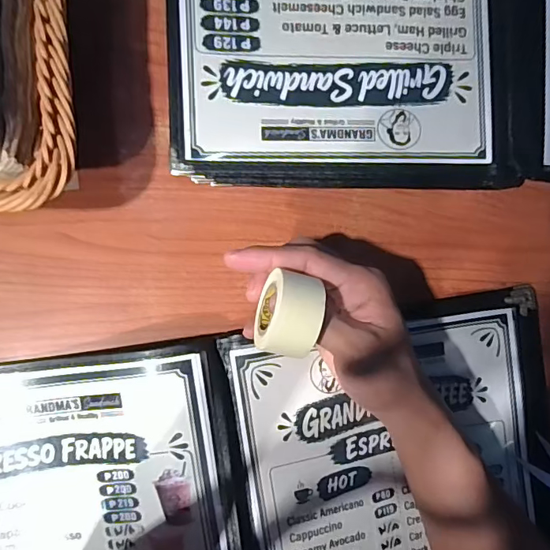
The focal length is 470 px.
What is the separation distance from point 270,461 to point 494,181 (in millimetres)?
253

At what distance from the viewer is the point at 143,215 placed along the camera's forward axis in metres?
0.344

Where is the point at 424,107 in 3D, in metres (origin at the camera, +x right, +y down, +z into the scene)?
(0.107, -0.114, 0.340)

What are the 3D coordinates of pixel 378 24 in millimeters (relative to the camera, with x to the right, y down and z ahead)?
(74, -170, 347)

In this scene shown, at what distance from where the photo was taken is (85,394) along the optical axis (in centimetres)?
31.6

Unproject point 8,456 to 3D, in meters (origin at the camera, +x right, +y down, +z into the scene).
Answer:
(-0.176, 0.123, 0.318)

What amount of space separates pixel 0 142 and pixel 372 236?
0.236 meters

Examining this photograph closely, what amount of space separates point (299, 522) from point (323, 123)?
27.6 cm

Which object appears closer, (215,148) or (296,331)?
(296,331)

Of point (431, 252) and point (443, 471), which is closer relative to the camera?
point (443, 471)

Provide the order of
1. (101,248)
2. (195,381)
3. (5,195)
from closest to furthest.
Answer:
(5,195) → (195,381) → (101,248)

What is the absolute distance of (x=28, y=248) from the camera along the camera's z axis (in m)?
0.341

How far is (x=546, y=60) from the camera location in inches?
13.65

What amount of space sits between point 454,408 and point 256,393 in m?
0.150

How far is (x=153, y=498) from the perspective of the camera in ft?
0.993

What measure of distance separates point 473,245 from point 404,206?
0.199 feet

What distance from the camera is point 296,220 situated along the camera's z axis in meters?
0.351

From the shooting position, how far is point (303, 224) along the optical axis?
0.351m

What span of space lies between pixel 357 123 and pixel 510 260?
155 mm

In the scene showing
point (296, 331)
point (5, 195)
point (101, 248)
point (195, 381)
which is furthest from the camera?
point (101, 248)

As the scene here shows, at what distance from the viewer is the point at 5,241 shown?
1.113 feet

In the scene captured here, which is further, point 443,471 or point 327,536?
point 327,536

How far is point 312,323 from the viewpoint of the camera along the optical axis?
0.806 feet
